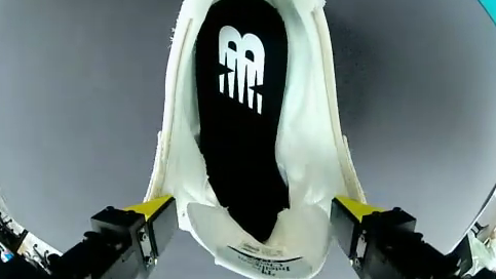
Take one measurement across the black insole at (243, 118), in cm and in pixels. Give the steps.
True size ≈ 5.5 cm
Edge pixels: (199, 119), (278, 118)
Apparent size = √((278 − 199)² + (119 − 118)²) = 79 px
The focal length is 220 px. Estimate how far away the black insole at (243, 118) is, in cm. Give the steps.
Distance = focal length × true size ÷ apparent size = 220 × 5.5 ÷ 79 = 15.3 cm
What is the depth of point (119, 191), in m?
0.217
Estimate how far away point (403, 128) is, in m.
0.209
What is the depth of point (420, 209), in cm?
28.1
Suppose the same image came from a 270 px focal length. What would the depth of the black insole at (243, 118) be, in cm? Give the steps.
Distance = focal length × true size ÷ apparent size = 270 × 5.5 ÷ 79 = 18.8 cm
